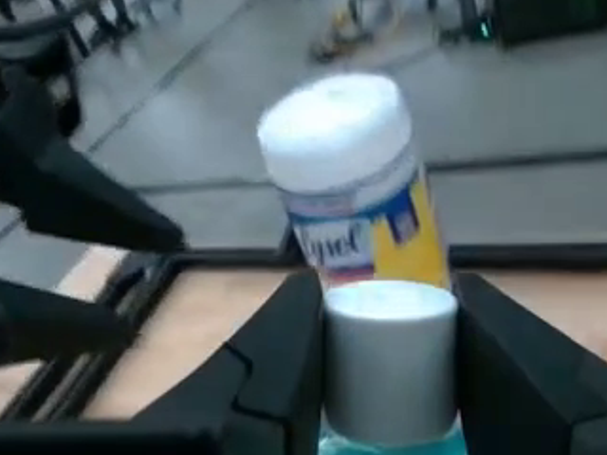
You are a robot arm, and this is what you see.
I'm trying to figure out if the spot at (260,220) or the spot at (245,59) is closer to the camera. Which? the spot at (260,220)
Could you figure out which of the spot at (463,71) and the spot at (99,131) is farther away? the spot at (99,131)
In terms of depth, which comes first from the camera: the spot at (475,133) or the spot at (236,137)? the spot at (475,133)
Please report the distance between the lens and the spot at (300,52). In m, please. 3.75 m
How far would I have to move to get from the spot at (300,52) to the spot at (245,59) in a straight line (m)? 0.40 m
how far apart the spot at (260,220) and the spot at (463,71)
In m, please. 1.23 m
